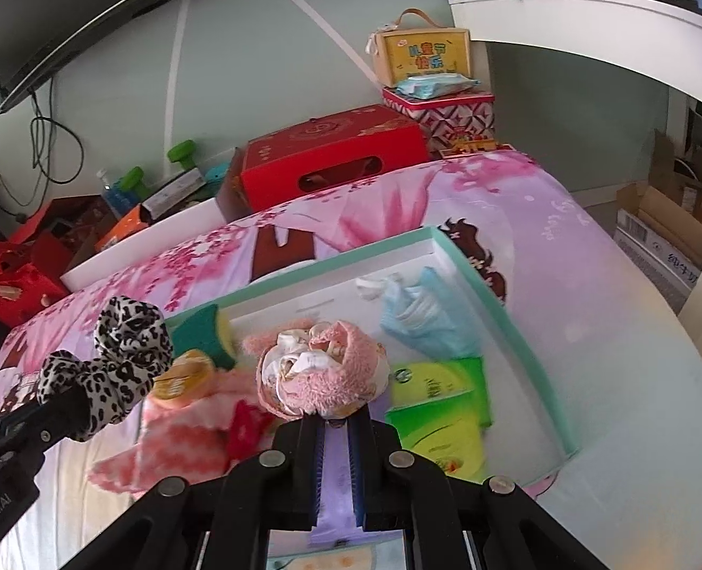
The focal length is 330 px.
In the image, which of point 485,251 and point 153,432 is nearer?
point 153,432

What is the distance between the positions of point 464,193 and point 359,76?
500mm

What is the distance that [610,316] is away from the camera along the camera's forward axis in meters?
0.211

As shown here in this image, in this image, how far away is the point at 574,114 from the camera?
790 mm

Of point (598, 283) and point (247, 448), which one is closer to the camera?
point (247, 448)

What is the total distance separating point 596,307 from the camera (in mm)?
221

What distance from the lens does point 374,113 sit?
642 millimetres

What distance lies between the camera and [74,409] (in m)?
0.102

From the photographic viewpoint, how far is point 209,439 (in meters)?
0.171

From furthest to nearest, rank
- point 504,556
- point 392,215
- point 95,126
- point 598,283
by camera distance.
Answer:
point 95,126 → point 392,215 → point 598,283 → point 504,556

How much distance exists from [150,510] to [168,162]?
0.855 m

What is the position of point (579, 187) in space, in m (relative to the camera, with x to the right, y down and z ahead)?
(0.867, -0.386, 0.980)

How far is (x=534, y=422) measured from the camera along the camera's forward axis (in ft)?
0.567

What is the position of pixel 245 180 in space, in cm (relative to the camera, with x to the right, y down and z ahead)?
(-18.0, -18.4, 52.7)

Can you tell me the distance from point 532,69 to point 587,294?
85.7 cm

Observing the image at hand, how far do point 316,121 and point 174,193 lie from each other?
1.150 ft

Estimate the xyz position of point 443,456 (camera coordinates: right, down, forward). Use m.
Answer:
(0.048, 0.085, 0.144)

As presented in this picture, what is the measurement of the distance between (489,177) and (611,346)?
0.282 meters

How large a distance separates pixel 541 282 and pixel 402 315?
0.157 meters

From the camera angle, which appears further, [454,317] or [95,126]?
[95,126]

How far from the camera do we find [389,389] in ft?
0.630

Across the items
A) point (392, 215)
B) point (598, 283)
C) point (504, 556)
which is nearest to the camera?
point (504, 556)

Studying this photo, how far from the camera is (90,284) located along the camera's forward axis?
0.504 m
